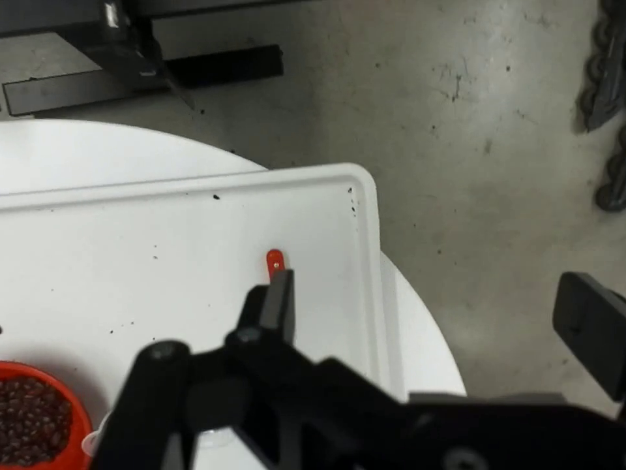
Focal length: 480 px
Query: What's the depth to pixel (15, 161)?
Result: Estimated at 48.3 cm.
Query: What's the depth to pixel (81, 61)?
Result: Estimated at 125.3 cm.
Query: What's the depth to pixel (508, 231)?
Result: Estimated at 139.4 cm.
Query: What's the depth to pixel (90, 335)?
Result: Estimated at 51.8 cm.
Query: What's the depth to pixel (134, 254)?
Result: Estimated at 49.9 cm.
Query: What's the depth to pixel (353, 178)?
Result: Estimated at 50.0 cm.
